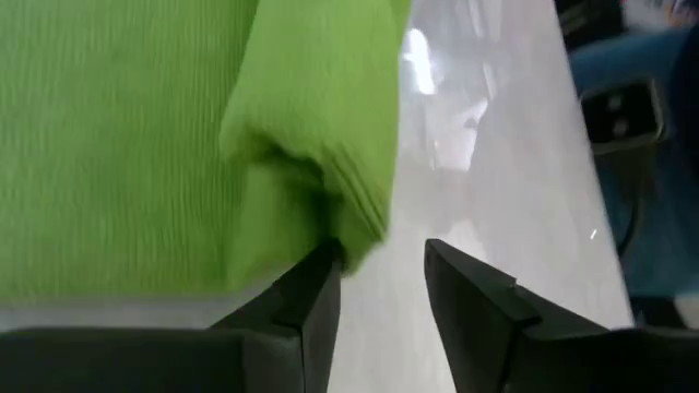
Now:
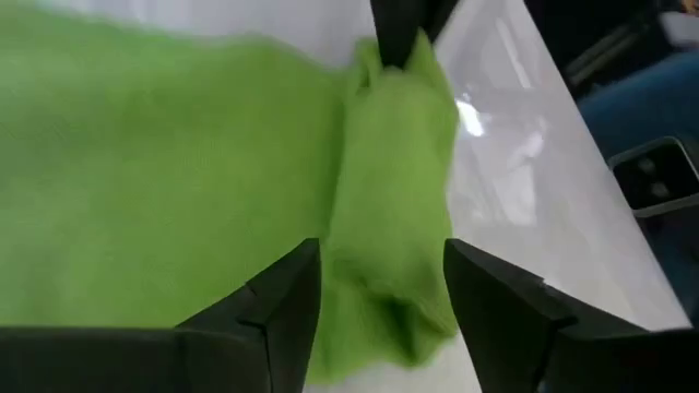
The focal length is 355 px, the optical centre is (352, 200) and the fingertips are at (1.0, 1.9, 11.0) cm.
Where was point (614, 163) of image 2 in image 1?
[584, 97]
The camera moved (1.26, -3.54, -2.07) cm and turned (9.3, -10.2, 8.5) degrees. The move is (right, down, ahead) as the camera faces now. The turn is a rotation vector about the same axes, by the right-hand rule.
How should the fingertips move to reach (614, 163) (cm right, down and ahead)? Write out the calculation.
In image 1: (584, 97)
Lens distortion: small
With the camera's turn undone = (584, 97) rotated by (-9.3, 10.2, -8.5) degrees = (657, 106)
Shift in y = 106 − 163 = -57 px
Pixels from centre = 106 − 200 = -94 px
Depth = (focal length × move down − pixels from centre × move ahead) ÷ shift = (355 × (-3.54) − (-94) × (-2.07)) ÷ (-57) = (-1256.7 − 194.58) ÷ (-57) = -1451.28 ÷ (-57) = 25.5 cm
Right of the camera ≈ 19.1 cm
Down from the camera ≈ -2.7 cm
Offset = (right, down, depth) − fingertips = (19.1, -2.7, 25.5) − (1.0, 1.9, 11.0) = (18.1, -4.6, 14.5) cm
Between the fingers? no
